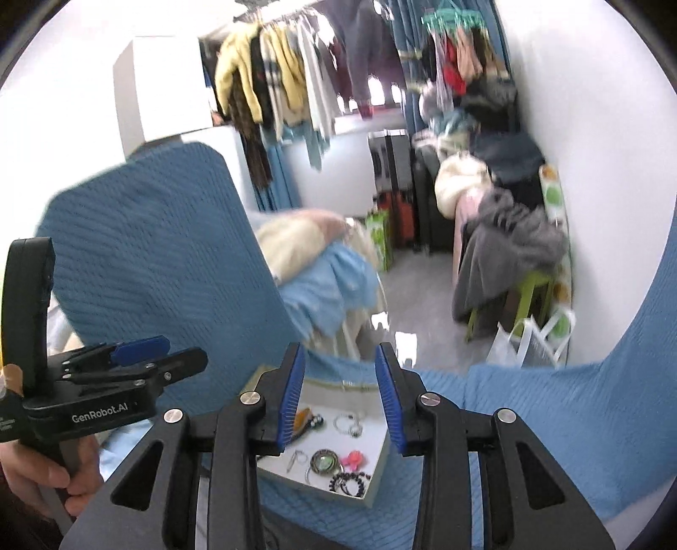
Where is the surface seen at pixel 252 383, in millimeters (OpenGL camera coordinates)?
(-143, -175, -409)

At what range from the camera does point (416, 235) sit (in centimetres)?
172.2

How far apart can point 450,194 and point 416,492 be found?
121.1 cm

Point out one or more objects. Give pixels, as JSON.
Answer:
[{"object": "box", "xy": [371, 490]}]

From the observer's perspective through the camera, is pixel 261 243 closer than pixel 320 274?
Yes

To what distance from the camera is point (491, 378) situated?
417 mm

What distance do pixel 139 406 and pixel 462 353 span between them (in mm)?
1099

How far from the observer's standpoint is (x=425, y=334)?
1.120m

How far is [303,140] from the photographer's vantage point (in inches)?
85.17

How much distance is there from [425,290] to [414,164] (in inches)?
30.57

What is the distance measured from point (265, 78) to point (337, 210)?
60.13 inches

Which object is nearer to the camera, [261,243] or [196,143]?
[196,143]

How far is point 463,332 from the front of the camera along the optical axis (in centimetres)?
105.5

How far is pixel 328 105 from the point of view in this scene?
1102mm

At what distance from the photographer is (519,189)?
0.841 metres

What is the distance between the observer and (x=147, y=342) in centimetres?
17.8

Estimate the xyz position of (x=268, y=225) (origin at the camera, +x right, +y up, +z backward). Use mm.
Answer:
(-174, 146, -645)

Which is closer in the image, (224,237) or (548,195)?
(224,237)
